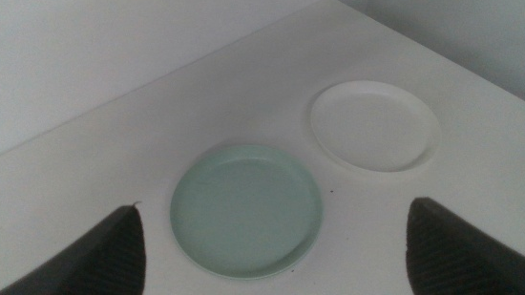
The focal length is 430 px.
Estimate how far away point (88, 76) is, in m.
0.64
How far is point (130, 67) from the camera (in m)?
0.68
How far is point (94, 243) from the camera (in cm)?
9.3
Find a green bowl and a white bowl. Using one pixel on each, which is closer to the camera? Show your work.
Green bowl: pixel (245, 209), depth ~ 54.4 cm
White bowl: pixel (373, 125), depth ~ 64.7 cm
Depths: 54.4 < 64.7
Answer: green bowl
